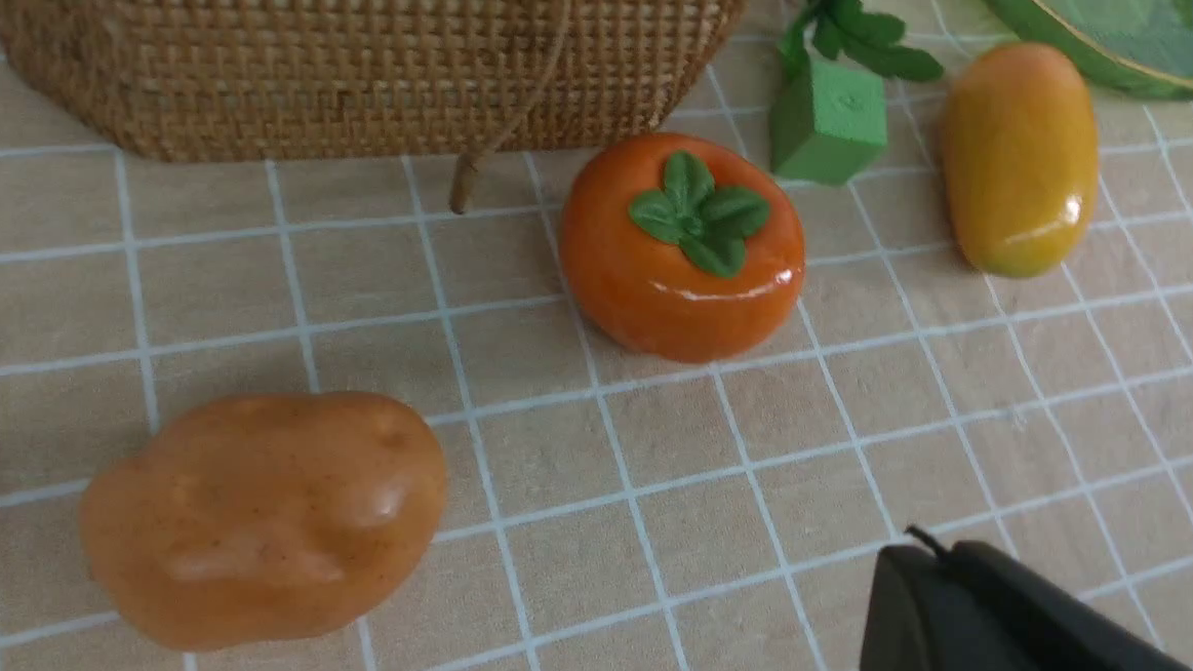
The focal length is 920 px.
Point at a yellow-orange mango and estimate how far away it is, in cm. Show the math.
Pixel: (1017, 114)
Opposite edges: (1014, 43), (1026, 278)
Size in the image = sqrt((1026 - 1014)**2 + (278 - 43)**2) = 235 px
True size ~ 10.9 cm
Distance = focal length * true size / size in the image = 920 * 10.9 / 235 = 42.7 cm
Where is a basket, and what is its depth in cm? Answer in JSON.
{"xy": [205, 78], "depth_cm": 28.2}
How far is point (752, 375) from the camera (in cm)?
37.3
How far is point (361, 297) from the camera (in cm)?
33.6
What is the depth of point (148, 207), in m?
0.325
